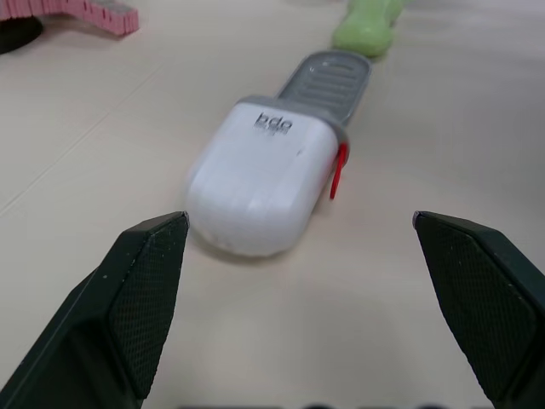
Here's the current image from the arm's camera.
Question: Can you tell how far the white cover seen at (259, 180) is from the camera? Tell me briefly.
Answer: 15.7 cm from the camera.

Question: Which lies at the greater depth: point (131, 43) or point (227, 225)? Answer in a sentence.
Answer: Point (131, 43) is further away.

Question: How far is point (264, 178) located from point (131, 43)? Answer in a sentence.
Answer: The distance is about 27.1 cm.

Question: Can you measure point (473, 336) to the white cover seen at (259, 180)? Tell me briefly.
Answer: Around 10.6 cm.

